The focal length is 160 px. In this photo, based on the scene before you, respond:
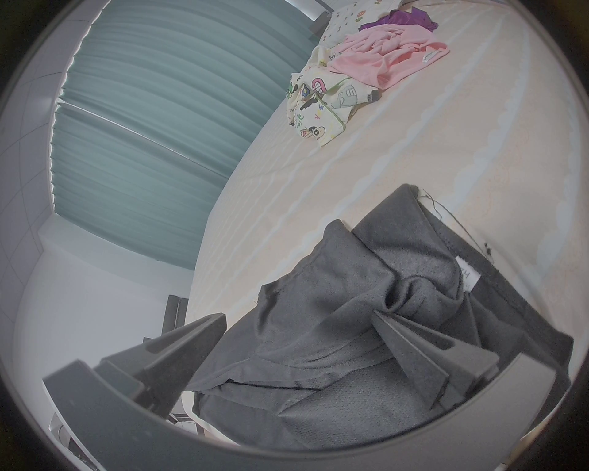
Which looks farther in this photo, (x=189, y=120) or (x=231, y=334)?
(x=189, y=120)

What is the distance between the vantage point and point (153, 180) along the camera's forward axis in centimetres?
128.8

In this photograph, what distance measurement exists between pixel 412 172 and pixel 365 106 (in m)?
0.166

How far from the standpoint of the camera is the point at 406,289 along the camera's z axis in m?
0.081

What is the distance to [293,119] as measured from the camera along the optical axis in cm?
38.9

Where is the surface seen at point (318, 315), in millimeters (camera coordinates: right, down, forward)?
(19, 65, 120)

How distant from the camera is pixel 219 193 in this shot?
63.57 inches

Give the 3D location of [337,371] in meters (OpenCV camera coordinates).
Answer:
(0.030, 0.094, 0.088)

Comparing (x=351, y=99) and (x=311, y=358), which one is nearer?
(x=311, y=358)

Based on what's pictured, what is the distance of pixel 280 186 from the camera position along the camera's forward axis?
12.31 inches

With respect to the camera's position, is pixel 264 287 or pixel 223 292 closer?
pixel 264 287

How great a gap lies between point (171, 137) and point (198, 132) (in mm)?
273

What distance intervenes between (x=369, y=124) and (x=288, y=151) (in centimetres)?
22.1

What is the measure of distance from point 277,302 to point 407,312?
12.7cm

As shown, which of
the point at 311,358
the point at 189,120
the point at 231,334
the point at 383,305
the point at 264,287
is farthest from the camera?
the point at 189,120

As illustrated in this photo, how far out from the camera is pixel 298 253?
0.633ft

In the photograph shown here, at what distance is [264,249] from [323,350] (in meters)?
0.189

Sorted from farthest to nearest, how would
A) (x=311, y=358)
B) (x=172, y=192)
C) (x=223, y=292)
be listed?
(x=172, y=192), (x=223, y=292), (x=311, y=358)

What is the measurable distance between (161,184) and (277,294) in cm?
192.6

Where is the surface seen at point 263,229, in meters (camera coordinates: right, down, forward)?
(-0.057, -0.012, 0.296)

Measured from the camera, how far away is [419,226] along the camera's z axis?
3.31 inches

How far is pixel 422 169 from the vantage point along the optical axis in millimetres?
107

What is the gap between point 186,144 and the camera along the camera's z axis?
117.8 centimetres
